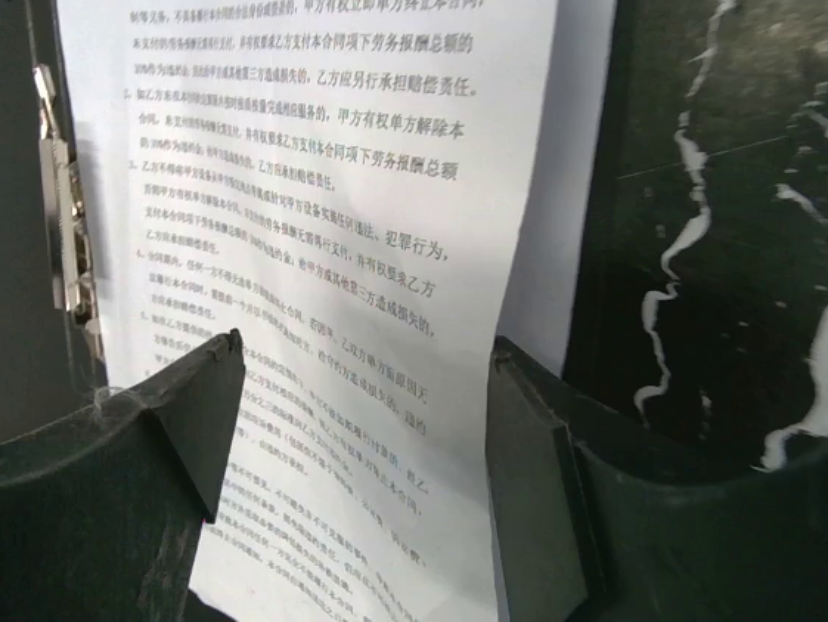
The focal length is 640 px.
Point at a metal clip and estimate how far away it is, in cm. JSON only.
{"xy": [59, 170], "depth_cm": 26.3}
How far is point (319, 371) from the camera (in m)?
0.21
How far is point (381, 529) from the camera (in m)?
0.21
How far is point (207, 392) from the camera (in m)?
0.12
